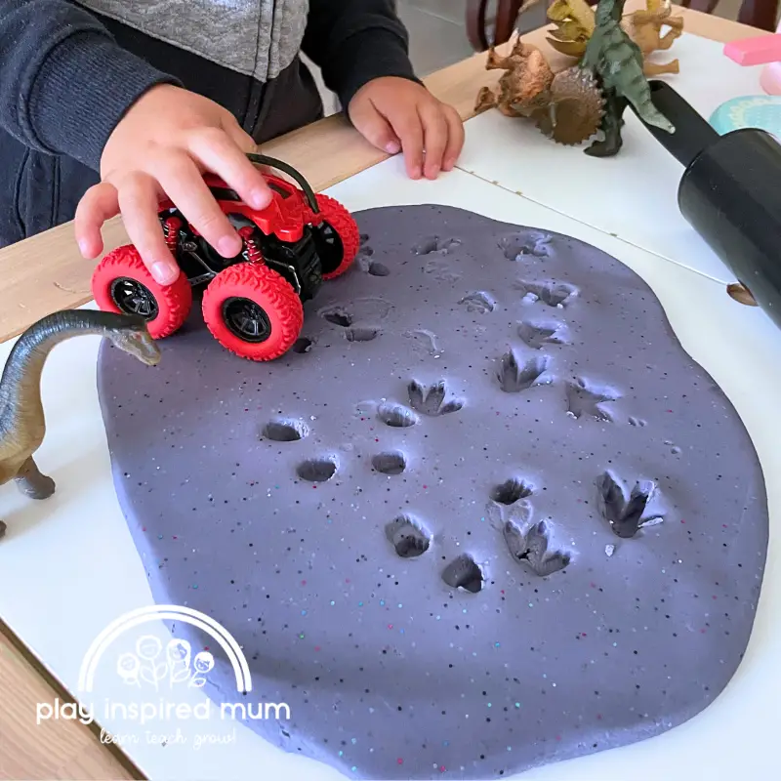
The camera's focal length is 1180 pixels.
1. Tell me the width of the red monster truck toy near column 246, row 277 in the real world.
6.7 cm
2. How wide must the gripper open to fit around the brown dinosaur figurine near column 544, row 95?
2.8 cm
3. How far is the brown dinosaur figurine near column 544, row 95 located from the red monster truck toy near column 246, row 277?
22.2 cm
